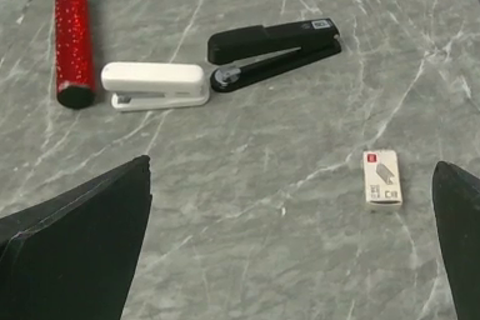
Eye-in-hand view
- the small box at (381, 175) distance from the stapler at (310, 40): 18.3cm
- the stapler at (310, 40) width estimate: 5.6cm
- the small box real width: 3.0cm
